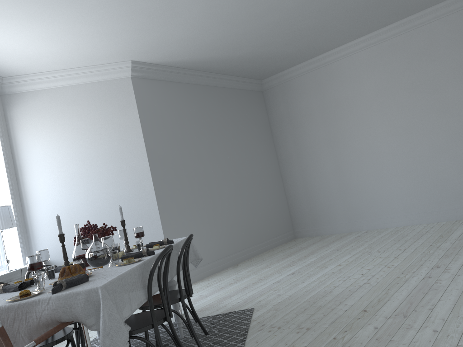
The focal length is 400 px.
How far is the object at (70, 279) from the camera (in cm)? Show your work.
Edge pixels: (53, 282), (88, 278)
True size: about 21.5 cm
Size in pixels = sqrt((88 - 53)^2 + (282 - 278)^2) = 35 px
Distance = focal length * true size / size in pixels = 400 * 21.5 / 35 = 245.7 cm
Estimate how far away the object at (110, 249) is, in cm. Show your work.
Edge pixels: (105, 236), (114, 265)
True size: about 22.0 cm
Size in pixels = sqrt((114 - 105)^2 + (265 - 236)^2) = 30 px
Distance = focal length * true size / size in pixels = 400 * 22.0 / 30 = 293.3 cm
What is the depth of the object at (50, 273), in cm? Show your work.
Edge pixels: (49, 265), (49, 279)
True size: about 10.2 cm
Size in pixels = 279 - 265 = 14 px
Distance = focal length * true size / size in pixels = 400 * 10.2 / 14 = 291.4 cm
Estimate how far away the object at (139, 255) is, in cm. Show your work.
Edge pixels: (120, 258), (153, 250)
True size: about 26.0 cm
Size in pixels = sqrt((153 - 120)^2 + (258 - 250)^2) = 34 px
Distance = focal length * true size / size in pixels = 400 * 26.0 / 34 = 305.9 cm
